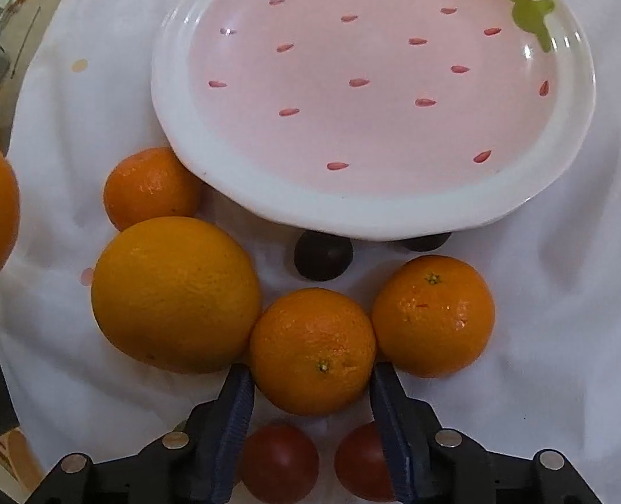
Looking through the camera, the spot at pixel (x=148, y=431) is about 5.2in away.
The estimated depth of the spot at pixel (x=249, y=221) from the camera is 5.7in.
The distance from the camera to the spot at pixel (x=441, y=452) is 2.6in.
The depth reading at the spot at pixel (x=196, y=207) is 5.5in.
